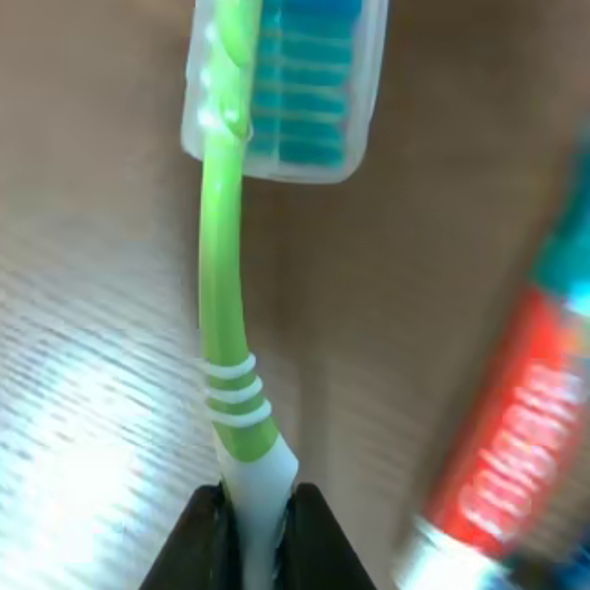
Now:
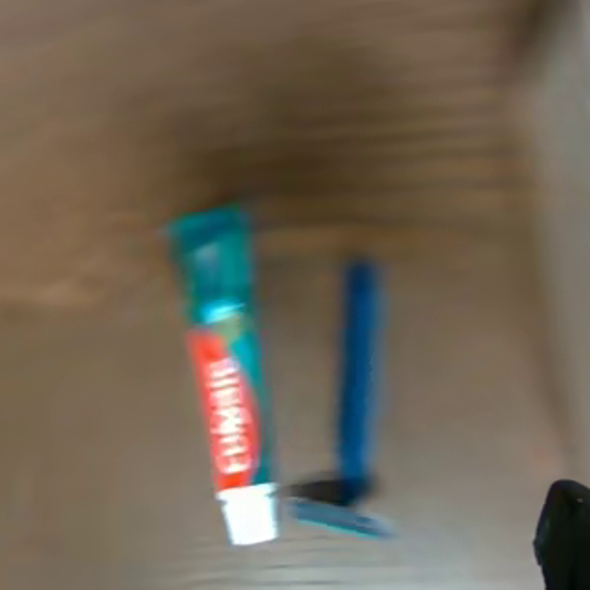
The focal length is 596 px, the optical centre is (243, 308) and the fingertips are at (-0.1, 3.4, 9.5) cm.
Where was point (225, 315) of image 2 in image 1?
out of view
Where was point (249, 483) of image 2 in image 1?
[491, 555]
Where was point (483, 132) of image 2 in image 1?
out of view
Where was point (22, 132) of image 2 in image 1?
out of view
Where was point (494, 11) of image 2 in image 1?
out of view
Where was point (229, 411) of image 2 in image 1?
[529, 447]
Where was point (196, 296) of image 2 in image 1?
[578, 254]
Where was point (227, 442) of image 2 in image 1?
[498, 486]
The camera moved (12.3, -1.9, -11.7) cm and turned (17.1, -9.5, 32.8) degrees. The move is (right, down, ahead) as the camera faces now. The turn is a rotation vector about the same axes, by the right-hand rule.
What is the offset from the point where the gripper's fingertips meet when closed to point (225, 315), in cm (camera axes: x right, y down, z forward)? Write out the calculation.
In image 1: out of view, so can't triangulate
Depth by eye ~ 25.2 cm
Right of the camera = (x - centre x) * depth / focal length = (225 - 243) * 25.2 / 596 = -0.8 cm
Down from the camera = (y - centre y) * depth / focal length = (315 - 308) * 25.2 / 596 = 0.3 cm
Offset = (right, down, depth) - fingertips = (-0.8, 0.3, 25.2) - (-0.1, 3.4, 9.5) = (-0.7, -3.1, 15.7) cm
Between the fingers? no
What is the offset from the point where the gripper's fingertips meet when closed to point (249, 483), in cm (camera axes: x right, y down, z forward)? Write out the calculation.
In image 1: (491, 555)
Lens distortion: small
Without the rotation = (491, 555) rotated by (-17.1, 9.5, -32.8) degrees = (847, 561)
Parallax in x = 847 - 249 = 598 px
Pixels from centre = 847 - 243 = 604 px
Depth = (focal length * move right - pixels from centre * move ahead) / parallax = (596 * 12.3 - 604 * (-11.7)) / 598 = (7330.8 - (-7066.8)) / 598 = 14397.6 / 598 = 24.1 cm
Right of the camera = (x - centre x) * depth / focal length = (249 - 243) * 24.1 / 596 = 0.2 cm
Down from the camera = (y - centre y) * depth / focal length = (483 - 308) * 24.1 / 596 = 7.1 cm
Offset = (right, down, depth) - fingertips = (0.2, 7.1, 24.1) - (-0.1, 3.4, 9.5) = (0.3, 3.7, 14.6) cm
Between the fingers? no
